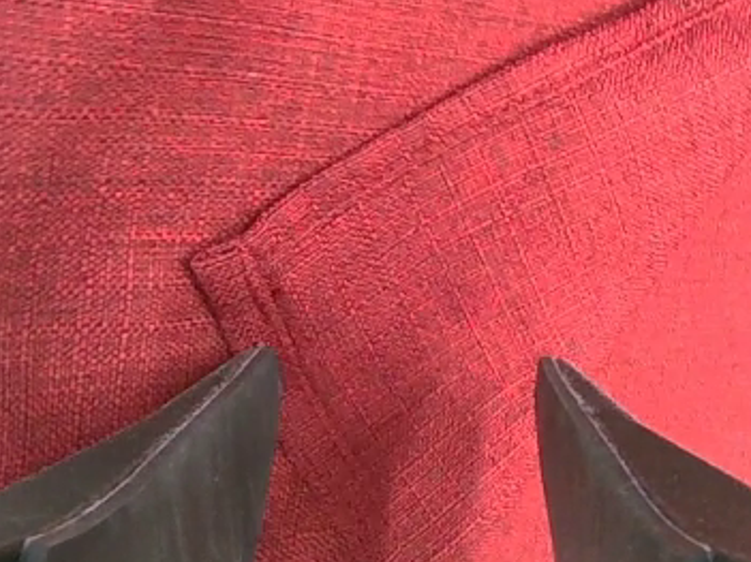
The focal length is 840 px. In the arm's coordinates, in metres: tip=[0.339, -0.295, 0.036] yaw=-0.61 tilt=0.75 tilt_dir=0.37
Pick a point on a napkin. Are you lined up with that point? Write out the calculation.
Napkin: pixel (488, 69)
Spot straight below the gripper: (375, 361)
Gap right in the image ≈ 0.024 m
Gap up in the image ≈ 0.052 m
Image right, in the arm's axes = (cos(yaw), sin(yaw)) = (cos(-0.61), sin(-0.61)) = (0.820, -0.573)
Image up, in the arm's axes = (-sin(yaw), cos(yaw)) = (0.573, 0.820)
Move = gap right × image right + gap up × image up = 0.024 × (0.820, -0.573) + 0.052 × (0.573, 0.820) = (0.049, 0.029) m
Goal = tip + move = (0.339, -0.295) + (0.049, 0.029) = (0.388, -0.266) m
Distance to move = √(0.049² + 0.029²) = 0.057 m
Lined up (within 0.02 m)? 0.057 ≥ 0.02, so no
